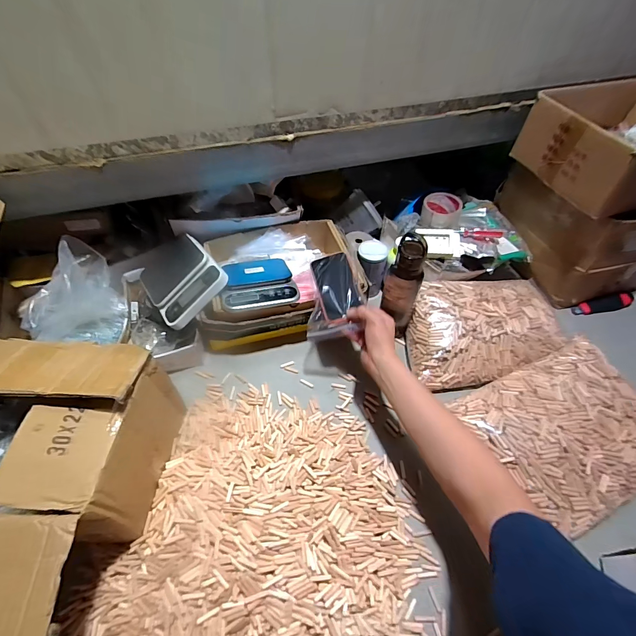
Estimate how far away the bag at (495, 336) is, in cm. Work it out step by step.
Endpoints: (405, 339), (566, 339)
Real size ≈ 33.4 cm
Size in the image = 566 - 405 = 161 px
Focal length ≈ 350 px
Distance = focal length · real size / size in the image = 350 · 33.4 / 161 = 72.6 cm
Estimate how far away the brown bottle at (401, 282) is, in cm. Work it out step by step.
Endpoints: (425, 239), (396, 331)
Real size ≈ 18.9 cm
Size in the image = √((425 - 396)² + (331 - 239)²) = 96 px
Distance = focal length · real size / size in the image = 350 · 18.9 / 96 = 68.9 cm
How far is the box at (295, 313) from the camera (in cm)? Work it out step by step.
Endpoints: (331, 221), (209, 349)
Real size ≈ 39.2 cm
Size in the image = √((331 - 209)² + (349 - 221)²) = 177 px
Distance = focal length · real size / size in the image = 350 · 39.2 / 177 = 77.5 cm
